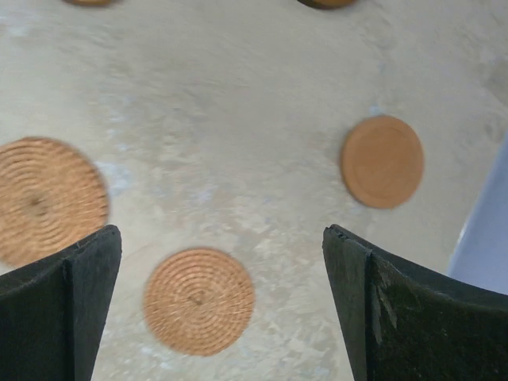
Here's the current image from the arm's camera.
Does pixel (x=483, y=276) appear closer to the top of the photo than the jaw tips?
no
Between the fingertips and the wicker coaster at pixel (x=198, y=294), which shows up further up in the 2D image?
the fingertips
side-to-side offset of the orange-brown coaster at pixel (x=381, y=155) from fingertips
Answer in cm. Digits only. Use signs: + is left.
-15.3
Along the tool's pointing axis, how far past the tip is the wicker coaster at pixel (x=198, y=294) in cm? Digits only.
4.2
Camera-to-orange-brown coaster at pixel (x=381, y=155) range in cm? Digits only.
33.3
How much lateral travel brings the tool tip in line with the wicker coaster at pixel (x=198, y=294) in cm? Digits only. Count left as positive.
2.2
